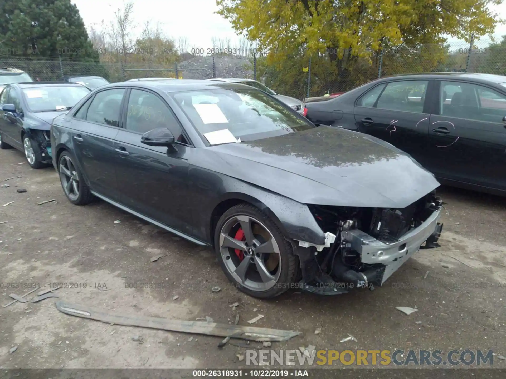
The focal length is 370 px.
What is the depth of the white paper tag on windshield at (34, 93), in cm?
718.4
